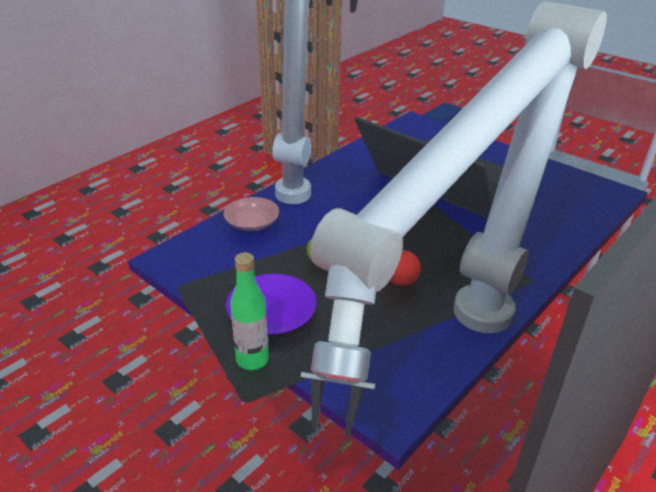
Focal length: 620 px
**Question:** how far apart the bowl near x=251, y=214 and the bottle near x=249, y=317
I need it in metres. Answer in a sentence.
**Answer:** That's roughly 0.52 meters.

**Question:** In three-dimensional space, how far apart are pixel x=272, y=305 and pixel x=297, y=20? I need it in metres. Answer in a sentence.
**Answer:** That's roughly 0.62 meters.

**Question:** 3 meters: is the bowl near x=251, y=214 farther than that from the camera? Yes or no?
**Answer:** no

